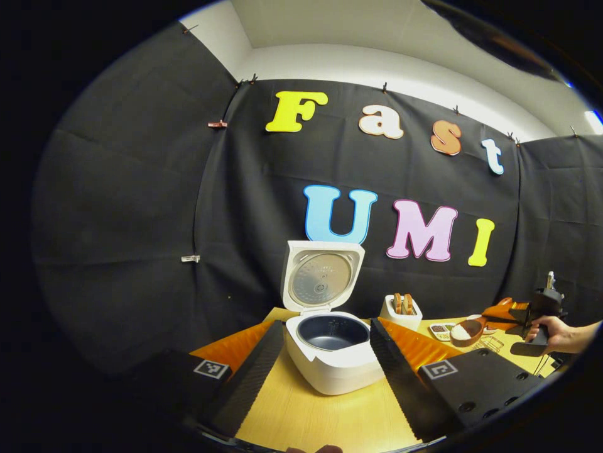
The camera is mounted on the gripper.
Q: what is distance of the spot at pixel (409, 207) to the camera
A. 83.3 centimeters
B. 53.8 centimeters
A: A
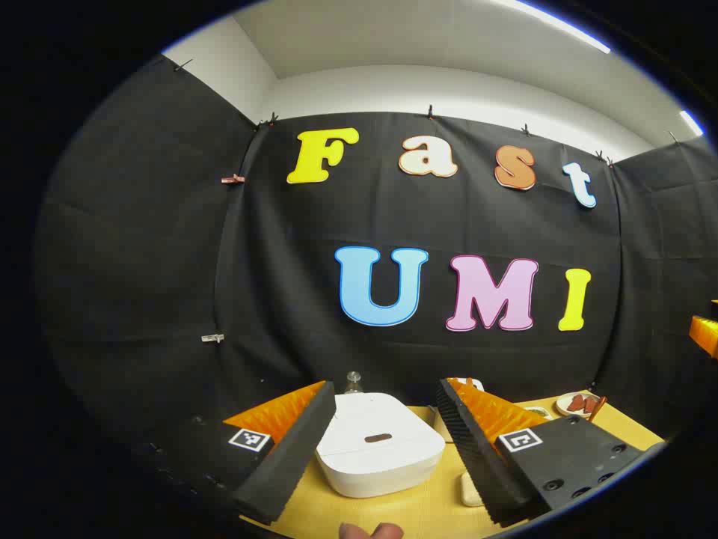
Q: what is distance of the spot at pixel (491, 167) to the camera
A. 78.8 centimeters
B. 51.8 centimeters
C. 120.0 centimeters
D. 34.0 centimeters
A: A
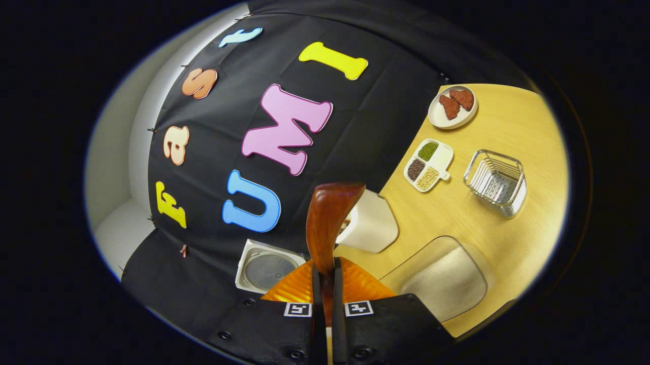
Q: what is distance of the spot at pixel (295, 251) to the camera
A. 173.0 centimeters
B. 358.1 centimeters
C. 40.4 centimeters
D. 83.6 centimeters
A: D
